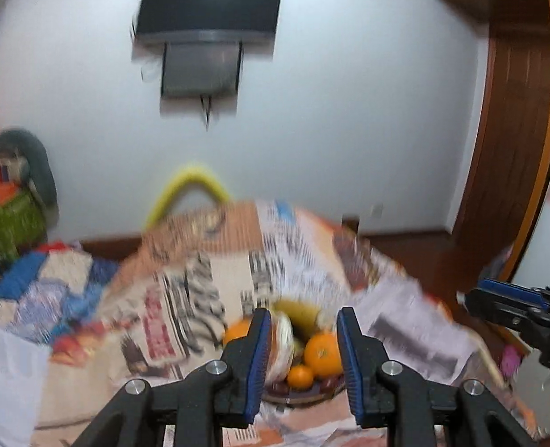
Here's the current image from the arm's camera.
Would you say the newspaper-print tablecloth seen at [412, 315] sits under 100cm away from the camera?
yep
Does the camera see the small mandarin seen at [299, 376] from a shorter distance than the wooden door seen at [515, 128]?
yep
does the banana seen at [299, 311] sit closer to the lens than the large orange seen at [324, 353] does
nope
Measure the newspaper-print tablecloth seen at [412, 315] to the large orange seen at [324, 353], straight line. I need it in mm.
around 242mm
